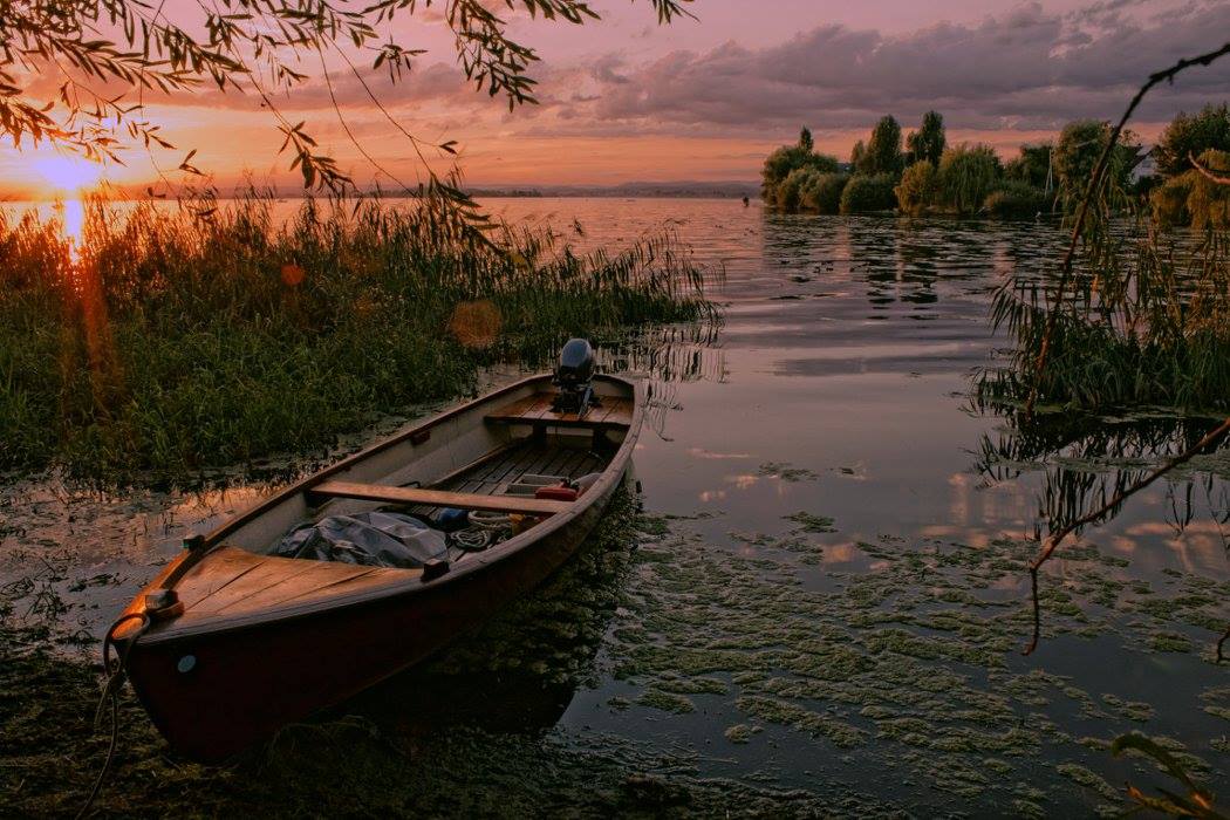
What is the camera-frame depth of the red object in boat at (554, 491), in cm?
673.4
